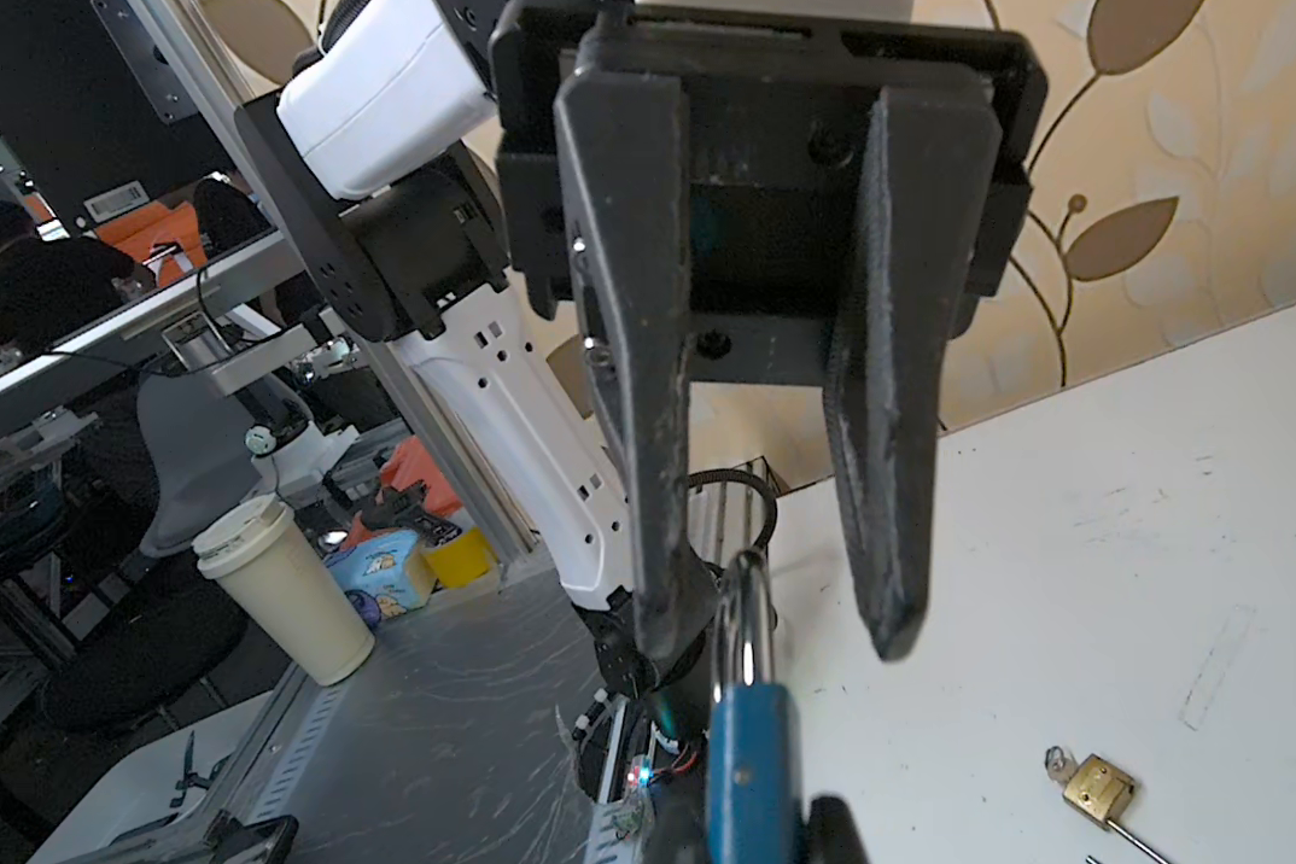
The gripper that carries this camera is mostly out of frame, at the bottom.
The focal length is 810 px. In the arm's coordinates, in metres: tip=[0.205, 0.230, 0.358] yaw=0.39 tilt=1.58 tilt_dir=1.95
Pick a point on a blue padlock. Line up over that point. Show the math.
Blue padlock: pixel (748, 756)
Where the gripper would land: (750, 844)
Offset right in the image ≈ 0.004 m
Offset up in the image ≈ 0.000 m
Image right, in the arm's axes = (cos(yaw), sin(yaw)) = (cos(0.39), sin(0.39)) = (0.925, 0.380)
Image up, in the arm's axes = (-sin(yaw), cos(yaw)) = (-0.380, 0.925)
Move = offset right · image right + offset up · image up = 0.004 · (0.925, 0.380) + 0.000 · (-0.380, 0.925) = (0.004, 0.002) m
Goal = tip + move = (0.205, 0.230) + (0.004, 0.002) = (0.209, 0.232) m
Distance to move = √(0.004² + 0.002²) = 0.004 m
Already lined up (within 0.02 m)? 0.004 < 0.02, so yes
